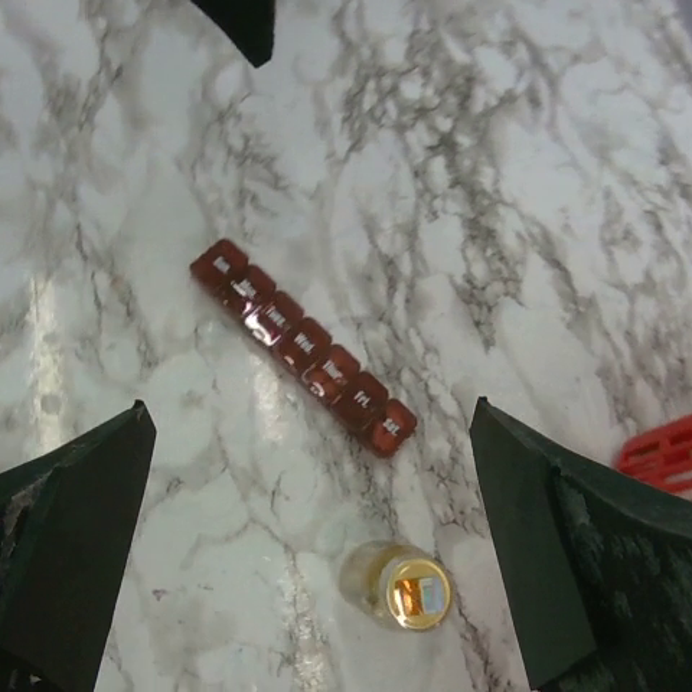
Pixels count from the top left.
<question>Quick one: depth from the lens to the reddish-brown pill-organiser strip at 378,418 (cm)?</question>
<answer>about 40.5 cm</answer>
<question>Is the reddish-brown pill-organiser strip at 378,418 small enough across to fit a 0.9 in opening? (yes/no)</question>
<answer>no</answer>
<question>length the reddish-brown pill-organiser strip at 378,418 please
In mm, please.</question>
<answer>about 198 mm</answer>
